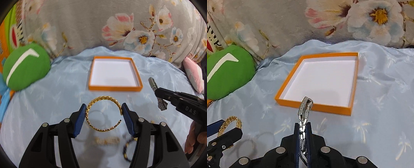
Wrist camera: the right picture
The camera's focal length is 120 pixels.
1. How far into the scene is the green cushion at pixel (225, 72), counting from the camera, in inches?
About 18.9 in
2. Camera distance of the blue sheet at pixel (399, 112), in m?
About 0.207 m
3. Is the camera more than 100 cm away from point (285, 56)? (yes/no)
No
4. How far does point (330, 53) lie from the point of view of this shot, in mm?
About 390 mm
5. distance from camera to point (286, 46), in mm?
About 511 mm
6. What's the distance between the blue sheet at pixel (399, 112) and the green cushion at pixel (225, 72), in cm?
About 68.5 cm
